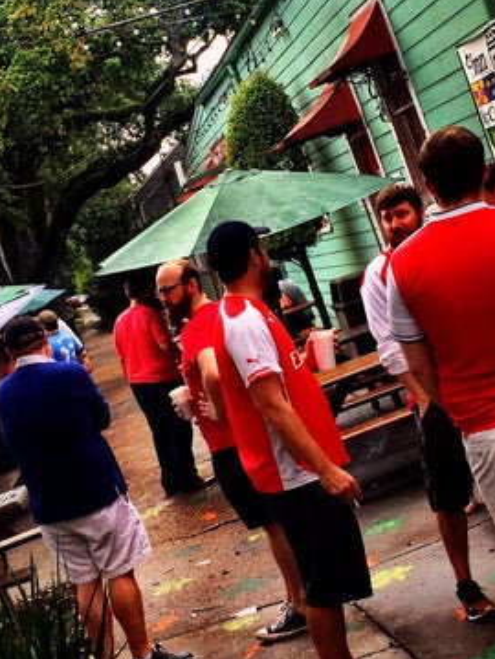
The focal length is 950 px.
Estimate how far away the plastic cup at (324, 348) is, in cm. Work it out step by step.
Edges: (320, 329), (331, 370)
Real size ≈ 27.9 cm
Size in pixels = sqrt((331 - 320)^2 + (370 - 329)^2) = 42 px
Depth = focal length * real size / size in pixels = 950 * 27.9 / 42 = 631.1 cm
